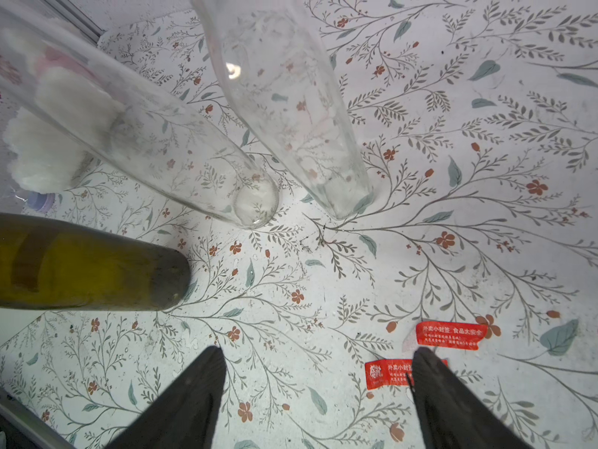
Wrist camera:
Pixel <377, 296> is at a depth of 25.1 cm.
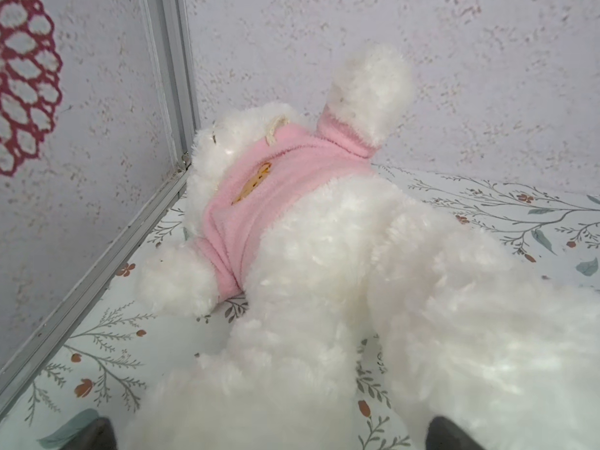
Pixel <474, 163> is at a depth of 43.1 cm.
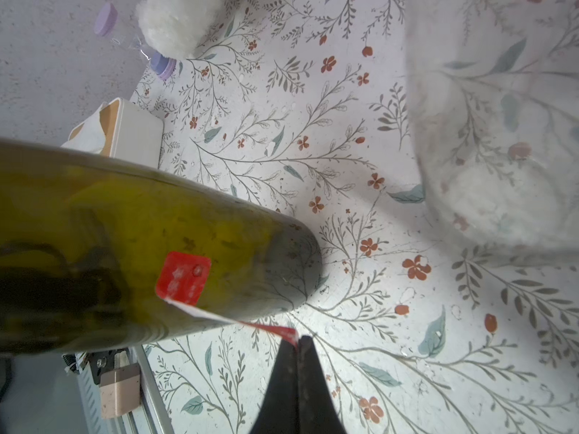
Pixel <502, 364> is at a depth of 13.8 cm.
